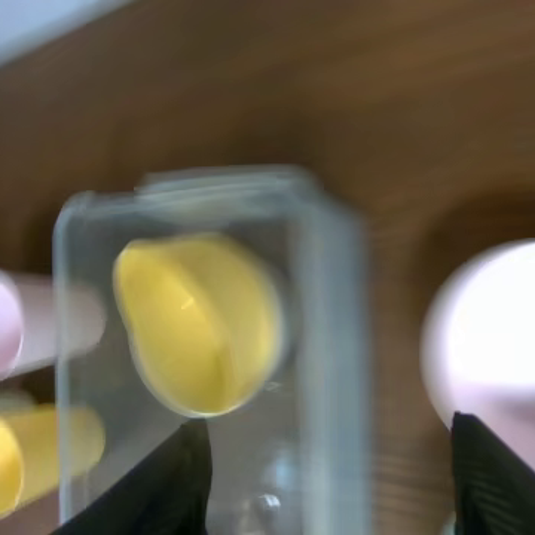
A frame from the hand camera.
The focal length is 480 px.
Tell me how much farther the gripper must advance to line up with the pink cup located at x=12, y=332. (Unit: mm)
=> 264mm
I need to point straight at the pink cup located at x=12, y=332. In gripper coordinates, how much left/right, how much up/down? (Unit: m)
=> left by 0.256m; down by 0.143m
